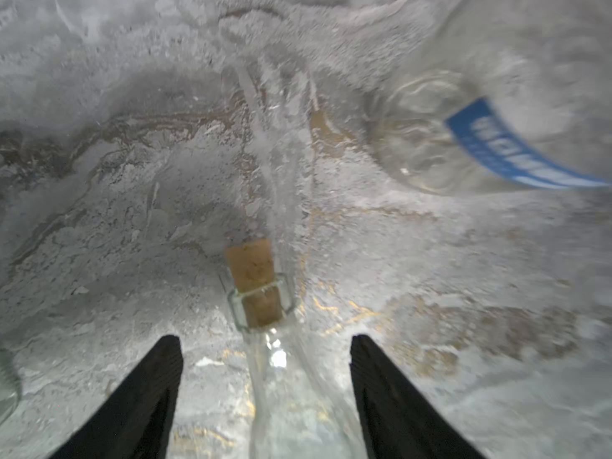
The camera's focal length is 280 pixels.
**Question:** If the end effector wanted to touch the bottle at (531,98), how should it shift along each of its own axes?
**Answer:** right by 16.2 centimetres; up by 5.9 centimetres; forward by 11.5 centimetres

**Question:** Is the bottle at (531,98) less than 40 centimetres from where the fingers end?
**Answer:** yes

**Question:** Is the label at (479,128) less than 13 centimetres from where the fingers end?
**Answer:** yes

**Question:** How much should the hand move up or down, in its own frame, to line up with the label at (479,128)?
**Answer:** up by 6.5 centimetres

